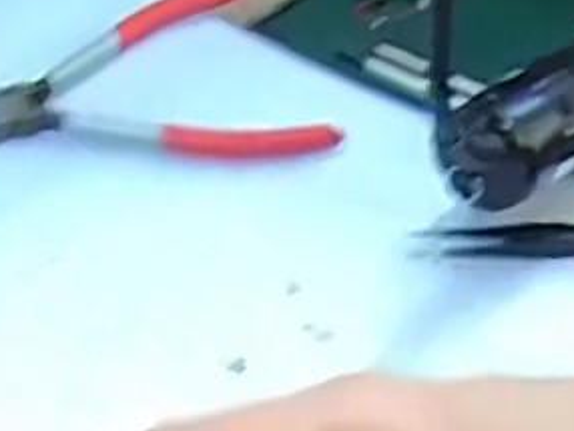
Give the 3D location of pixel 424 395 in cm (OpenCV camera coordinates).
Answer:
(2.6, 3.4, 21.5)

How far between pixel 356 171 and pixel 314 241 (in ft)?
0.153

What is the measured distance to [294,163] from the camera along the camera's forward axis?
41.7 cm

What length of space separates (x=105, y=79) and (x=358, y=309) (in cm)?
16.7

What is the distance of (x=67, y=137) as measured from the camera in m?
0.417

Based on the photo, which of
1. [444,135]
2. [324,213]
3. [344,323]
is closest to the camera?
[444,135]

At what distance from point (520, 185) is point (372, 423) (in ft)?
0.554

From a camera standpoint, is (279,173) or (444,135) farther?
(279,173)

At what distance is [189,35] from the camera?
1.524ft

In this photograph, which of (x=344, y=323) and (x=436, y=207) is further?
(x=436, y=207)

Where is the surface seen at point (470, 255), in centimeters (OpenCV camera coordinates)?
(6.2, 1.4, 38.3)

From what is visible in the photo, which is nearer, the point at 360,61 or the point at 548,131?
the point at 548,131

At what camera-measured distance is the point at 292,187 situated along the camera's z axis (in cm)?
40.1

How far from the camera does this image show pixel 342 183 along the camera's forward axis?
402 millimetres

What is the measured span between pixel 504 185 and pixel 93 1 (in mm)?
213

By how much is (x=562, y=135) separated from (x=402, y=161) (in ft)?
0.218

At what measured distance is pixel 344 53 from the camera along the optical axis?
0.492 metres

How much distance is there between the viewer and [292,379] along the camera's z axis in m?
0.356

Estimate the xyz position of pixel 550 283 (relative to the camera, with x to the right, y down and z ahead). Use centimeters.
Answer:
(9.0, 2.3, 38.8)

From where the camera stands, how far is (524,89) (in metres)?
0.363

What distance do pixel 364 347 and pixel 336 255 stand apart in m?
0.036

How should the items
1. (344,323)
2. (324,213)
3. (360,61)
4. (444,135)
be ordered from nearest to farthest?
(444,135), (344,323), (324,213), (360,61)

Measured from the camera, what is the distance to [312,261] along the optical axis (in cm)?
36.6
